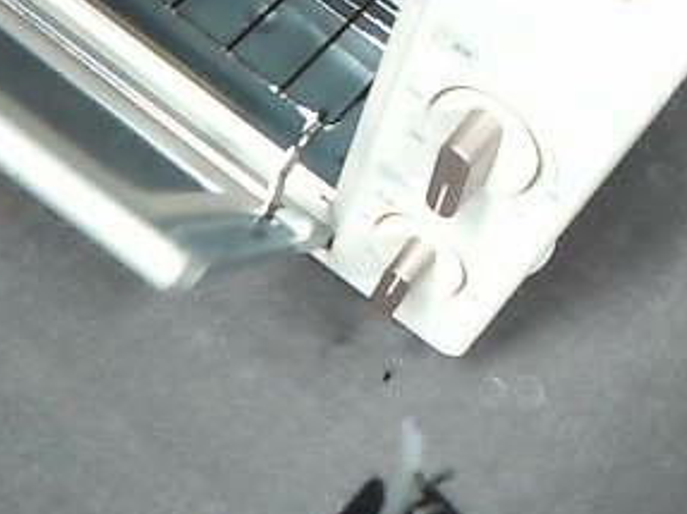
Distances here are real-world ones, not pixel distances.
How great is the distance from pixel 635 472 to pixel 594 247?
0.336 ft

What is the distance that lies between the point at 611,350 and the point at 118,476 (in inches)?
8.24

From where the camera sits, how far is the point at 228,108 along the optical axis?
15.55 inches

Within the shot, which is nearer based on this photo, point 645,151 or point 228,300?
point 228,300

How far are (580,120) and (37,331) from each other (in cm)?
23.0

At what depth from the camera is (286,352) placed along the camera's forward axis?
427mm

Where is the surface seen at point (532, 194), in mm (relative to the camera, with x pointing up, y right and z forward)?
(18, 54, 306)

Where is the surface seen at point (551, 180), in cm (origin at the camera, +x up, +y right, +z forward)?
(2.1, 5.8, 29.8)

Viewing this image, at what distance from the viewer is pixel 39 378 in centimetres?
40.3

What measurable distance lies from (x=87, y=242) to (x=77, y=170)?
0.518ft

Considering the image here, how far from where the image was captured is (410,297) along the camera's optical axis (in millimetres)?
387

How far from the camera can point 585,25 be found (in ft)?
0.86

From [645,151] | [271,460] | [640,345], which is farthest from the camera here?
[645,151]

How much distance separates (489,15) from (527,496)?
0.22 m

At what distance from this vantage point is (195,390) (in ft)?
1.35

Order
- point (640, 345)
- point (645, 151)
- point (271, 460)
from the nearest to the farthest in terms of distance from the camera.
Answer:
point (271, 460), point (640, 345), point (645, 151)

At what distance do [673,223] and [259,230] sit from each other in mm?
221

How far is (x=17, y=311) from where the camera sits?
41.2 cm

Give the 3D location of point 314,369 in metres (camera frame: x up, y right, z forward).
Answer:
(-0.045, -0.011, 0.426)

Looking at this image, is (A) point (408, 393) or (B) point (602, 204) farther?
(B) point (602, 204)

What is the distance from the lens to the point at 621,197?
49.0cm

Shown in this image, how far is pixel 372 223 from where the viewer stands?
372 millimetres
